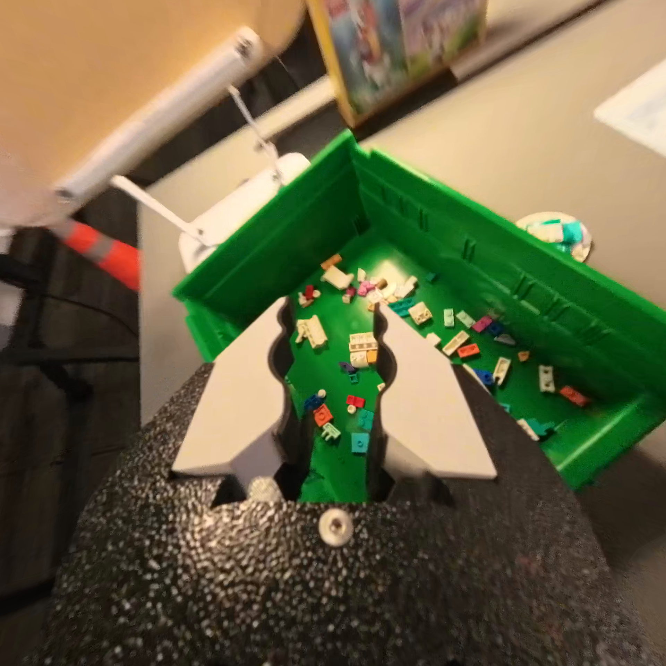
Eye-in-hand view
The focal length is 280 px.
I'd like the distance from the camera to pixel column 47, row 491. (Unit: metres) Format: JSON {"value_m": 1.340}
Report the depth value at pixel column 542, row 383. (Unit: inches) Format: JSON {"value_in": 8.6}
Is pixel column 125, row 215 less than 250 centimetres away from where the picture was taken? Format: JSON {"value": true}
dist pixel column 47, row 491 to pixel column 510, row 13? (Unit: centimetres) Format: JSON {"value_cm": 221.2}
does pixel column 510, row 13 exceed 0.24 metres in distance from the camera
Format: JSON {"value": true}
